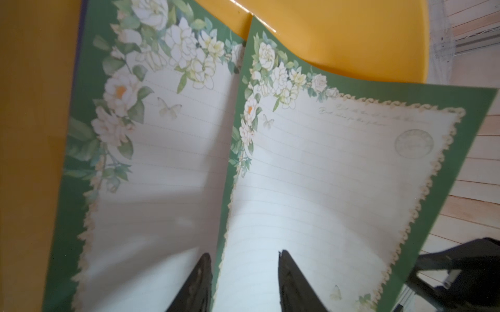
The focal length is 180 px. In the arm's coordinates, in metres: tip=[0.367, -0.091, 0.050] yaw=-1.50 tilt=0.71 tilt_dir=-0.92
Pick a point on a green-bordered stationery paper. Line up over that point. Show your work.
Green-bordered stationery paper: pixel (344, 153)
Going straight down, the gripper lands at: (224, 238)
Offset right in the image ≈ 0.086 m
Offset up in the image ≈ 0.050 m
Image right, in the arm's axes = (cos(yaw), sin(yaw)) = (cos(-1.50), sin(-1.50)) = (0.071, -0.997)
Image up, in the arm's axes = (-sin(yaw), cos(yaw)) = (0.997, 0.071)
Move = offset right · image right + offset up · image up = 0.086 · (0.071, -0.997) + 0.050 · (0.997, 0.071) = (0.056, -0.082) m
Target = tip + move = (0.367, -0.091) + (0.056, -0.082) = (0.423, -0.173) m
Length of the move = √(0.056² + (-0.082)²) = 0.099 m
Already lined up (within 0.02 m)? 0.099 ≥ 0.02, so no
